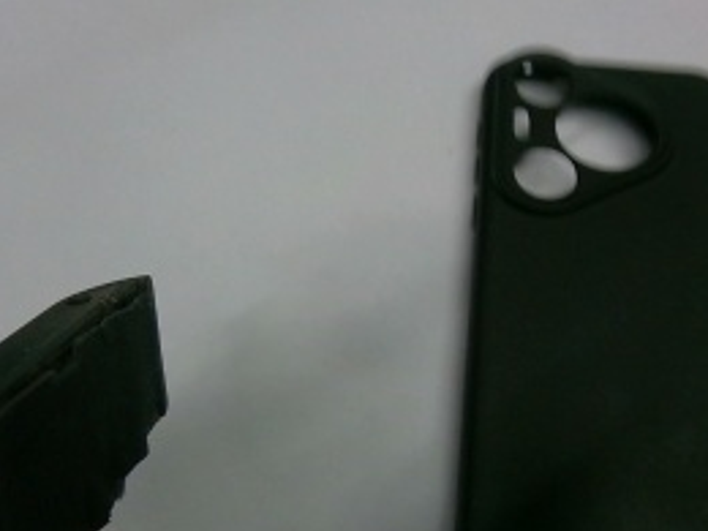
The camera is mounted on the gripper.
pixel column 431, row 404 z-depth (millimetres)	144
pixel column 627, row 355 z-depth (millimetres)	137
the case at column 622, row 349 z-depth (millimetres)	138
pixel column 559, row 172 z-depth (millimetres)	167
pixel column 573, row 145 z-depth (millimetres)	171
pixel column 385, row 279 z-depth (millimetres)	163
